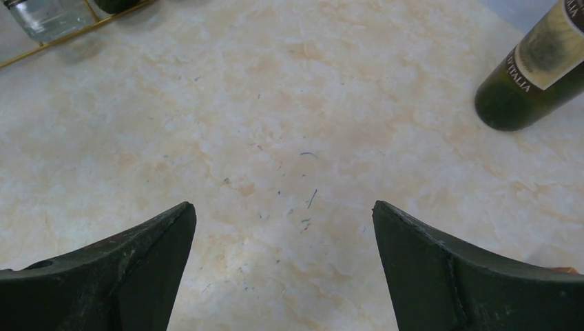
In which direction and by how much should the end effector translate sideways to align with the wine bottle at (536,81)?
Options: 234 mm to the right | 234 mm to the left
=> 234 mm to the right
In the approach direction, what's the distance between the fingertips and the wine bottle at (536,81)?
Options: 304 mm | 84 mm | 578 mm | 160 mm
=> 160 mm
